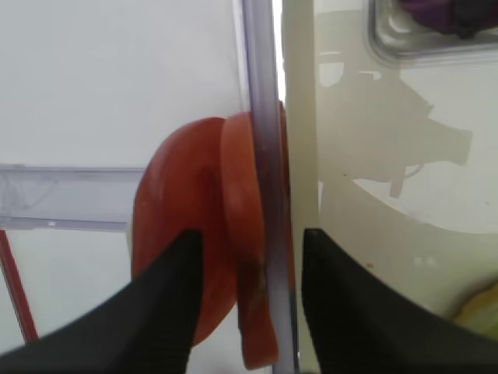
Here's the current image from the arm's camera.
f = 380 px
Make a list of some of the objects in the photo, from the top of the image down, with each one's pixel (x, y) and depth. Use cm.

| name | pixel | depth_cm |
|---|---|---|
| clear plastic container | [393, 36] | 14.2 |
| red stick | [11, 273] | 24.1 |
| yellow green object | [479, 315] | 15.2 |

